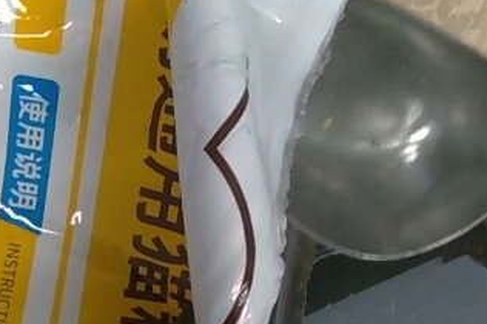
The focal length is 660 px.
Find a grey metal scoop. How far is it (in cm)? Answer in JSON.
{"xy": [413, 151], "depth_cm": 23.1}
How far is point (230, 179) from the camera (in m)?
0.105
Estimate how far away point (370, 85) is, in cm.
22.0
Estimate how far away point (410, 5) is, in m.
0.417
